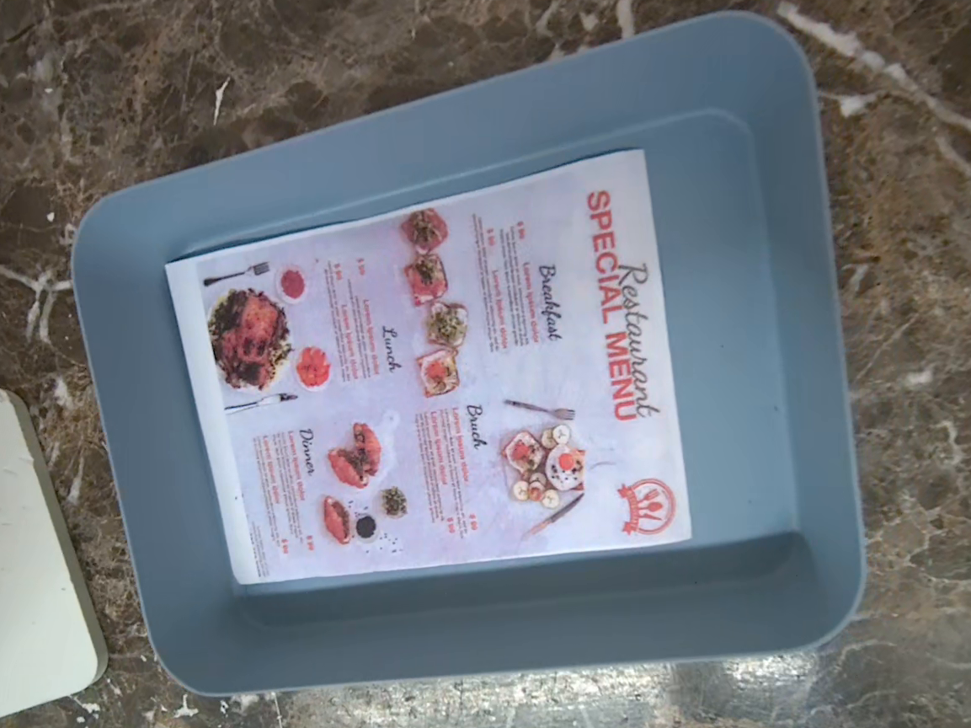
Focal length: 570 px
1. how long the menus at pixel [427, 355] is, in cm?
20.8
